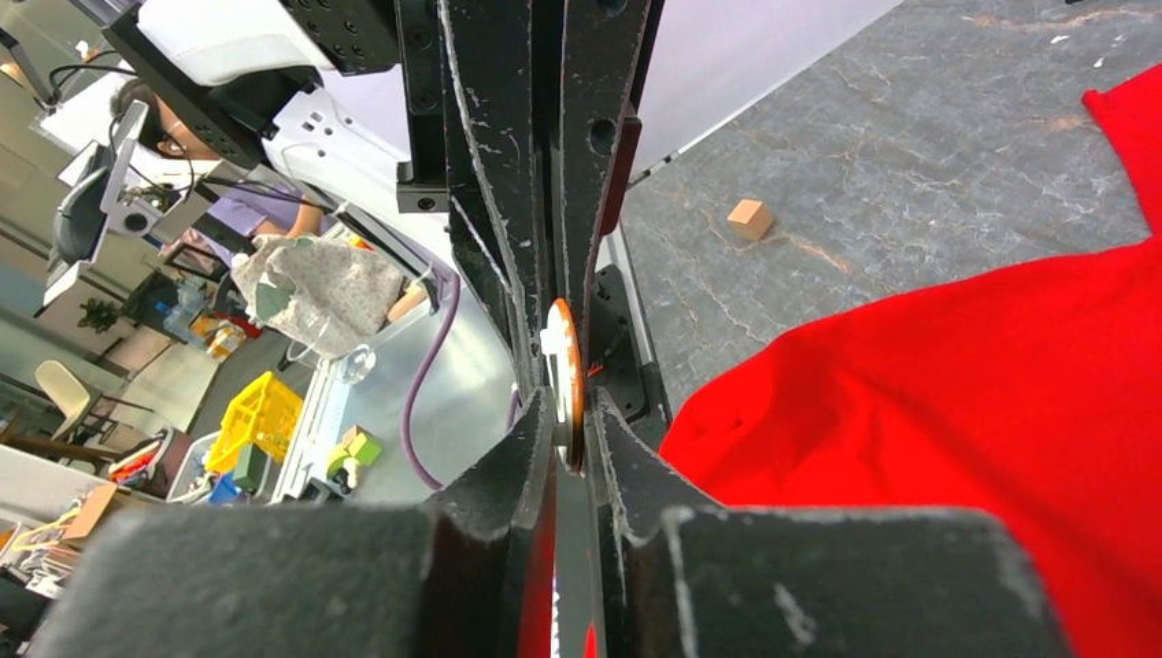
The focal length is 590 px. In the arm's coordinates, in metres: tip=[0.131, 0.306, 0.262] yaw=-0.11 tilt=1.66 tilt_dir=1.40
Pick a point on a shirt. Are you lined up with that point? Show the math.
Shirt: pixel (961, 425)
Going straight down, the gripper lands at: (863, 654)
Offset right in the picture ≈ 0.089 m
Offset up in the picture ≈ 0.099 m
Picture right, in the arm's axes = (cos(yaw), sin(yaw)) = (cos(-0.11), sin(-0.11)) = (0.994, -0.110)
Picture up, in the arm's axes = (-sin(yaw), cos(yaw)) = (0.110, 0.994)
Move = offset right * picture right + offset up * picture up = 0.089 * (0.994, -0.110) + 0.099 * (0.110, 0.994) = (0.099, 0.089) m
New position = tip + move = (0.131, 0.306) + (0.099, 0.089) = (0.230, 0.395) m
Length of the move = sqrt(0.099^2 + 0.089^2) = 0.133 m
Lined up (within 0.02 m)? 0.133 >= 0.02, so no
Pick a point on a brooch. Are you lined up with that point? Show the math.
Brooch: pixel (565, 365)
Going straight down, the gripper lands at: (863, 654)
Offset right in the picture ≈ 0.007 m (as if seen from straight overhead; perspective puts the point's pixel left of the landing spot)
Offset up in the picture ≈ -0.002 m
Picture right, in the arm's axes = (cos(yaw), sin(yaw)) = (cos(-0.11), sin(-0.11)) = (0.994, -0.110)
Picture up, in the arm's axes = (-sin(yaw), cos(yaw)) = (0.110, 0.994)
Move = offset right * picture right + offset up * picture up = 0.007 * (0.994, -0.110) + (-0.002) * (0.110, 0.994) = (0.007, -0.003) m
New position = tip + move = (0.131, 0.306) + (0.007, -0.003) = (0.138, 0.303) m
Length of the move = sqrt(0.007^2 + (-0.003)^2) = 0.008 m
Lined up (within 0.02 m)? 0.008 < 0.02, so yes
